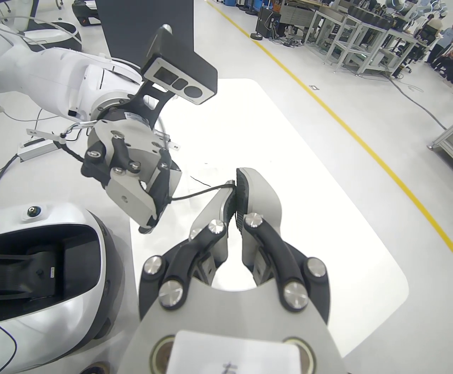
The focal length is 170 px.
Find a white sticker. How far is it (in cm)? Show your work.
Location: (129, 116)
Opposite edges: (124, 114), (148, 122)
Span in pixels = sqrt((148 - 124)^2 + (122 - 114)^2) = 25 px
Physical span ≈ 2.9 cm
Depth = focal length * physical span / span in pixels = 170 * 2.9 / 25 = 19.7 cm
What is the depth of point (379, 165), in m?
1.785
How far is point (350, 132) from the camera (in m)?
2.066
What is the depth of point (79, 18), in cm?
247.4
